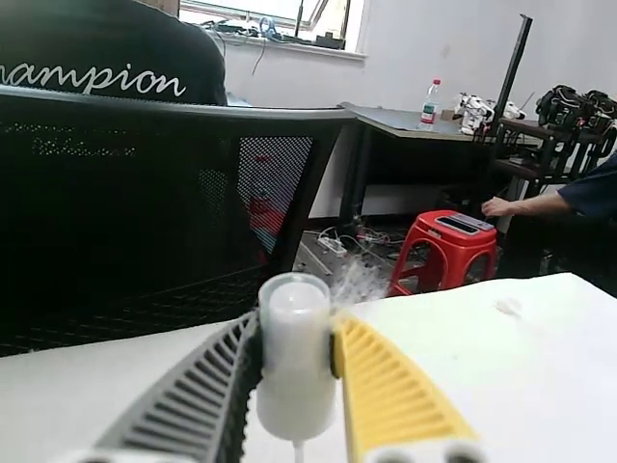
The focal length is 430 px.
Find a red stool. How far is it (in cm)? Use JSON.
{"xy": [459, 238], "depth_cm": 148.0}
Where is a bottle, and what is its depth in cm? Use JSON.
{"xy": [429, 108], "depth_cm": 191.3}
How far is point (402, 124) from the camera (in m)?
1.84
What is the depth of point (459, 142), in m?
2.11
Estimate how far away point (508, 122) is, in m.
1.77
